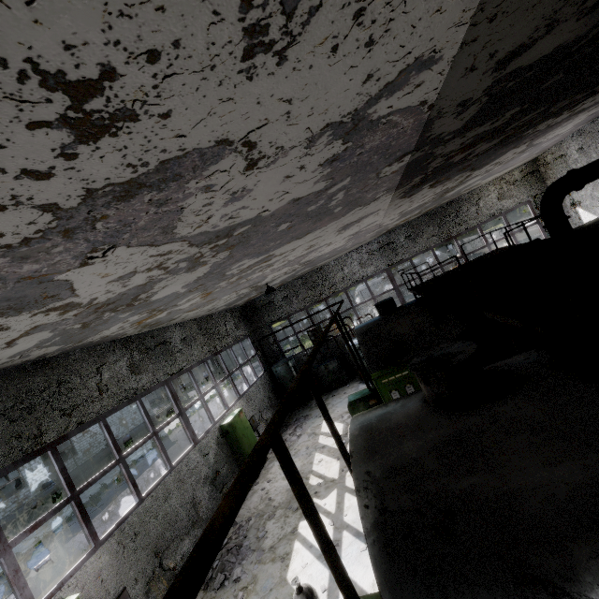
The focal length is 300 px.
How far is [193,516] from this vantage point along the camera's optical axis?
887 centimetres

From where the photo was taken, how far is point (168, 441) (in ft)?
81.6

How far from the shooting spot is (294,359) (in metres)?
18.8

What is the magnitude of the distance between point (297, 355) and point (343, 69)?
1732 cm

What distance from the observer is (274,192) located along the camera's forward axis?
3.93 metres

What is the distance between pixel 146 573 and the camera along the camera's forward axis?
7004mm

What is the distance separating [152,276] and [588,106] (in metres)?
12.2

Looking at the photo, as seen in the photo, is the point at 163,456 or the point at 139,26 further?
the point at 163,456

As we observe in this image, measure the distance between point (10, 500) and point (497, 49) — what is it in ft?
119

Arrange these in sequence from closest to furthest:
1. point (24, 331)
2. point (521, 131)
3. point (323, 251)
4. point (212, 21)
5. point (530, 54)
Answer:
point (212, 21), point (530, 54), point (24, 331), point (521, 131), point (323, 251)

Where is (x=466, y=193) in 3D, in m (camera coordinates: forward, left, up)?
(16.28, -9.08, 5.77)

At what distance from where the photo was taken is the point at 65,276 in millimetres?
3449

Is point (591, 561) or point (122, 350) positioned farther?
point (122, 350)

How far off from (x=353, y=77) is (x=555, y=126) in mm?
10627

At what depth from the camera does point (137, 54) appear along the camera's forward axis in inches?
58.2

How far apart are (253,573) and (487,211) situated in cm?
1834

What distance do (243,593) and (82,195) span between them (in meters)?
8.87

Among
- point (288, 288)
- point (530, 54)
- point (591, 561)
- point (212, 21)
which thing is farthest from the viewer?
point (288, 288)

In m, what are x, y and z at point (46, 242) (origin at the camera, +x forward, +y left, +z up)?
(2.64, 2.23, 0.50)

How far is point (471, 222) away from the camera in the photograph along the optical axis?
16.3 metres

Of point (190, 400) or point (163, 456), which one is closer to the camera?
point (163, 456)

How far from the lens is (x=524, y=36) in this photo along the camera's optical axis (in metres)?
3.05

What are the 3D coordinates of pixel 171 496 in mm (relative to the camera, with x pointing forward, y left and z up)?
(8500, 3626, -5591)
